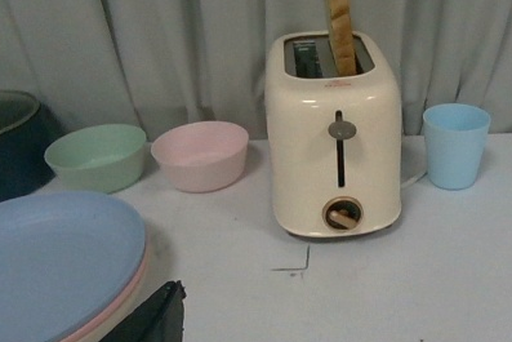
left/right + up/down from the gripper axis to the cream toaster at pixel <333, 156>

0.7 centimeters to the left / 15.6 centimeters down

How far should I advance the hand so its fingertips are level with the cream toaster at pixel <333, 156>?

33.6 centimeters

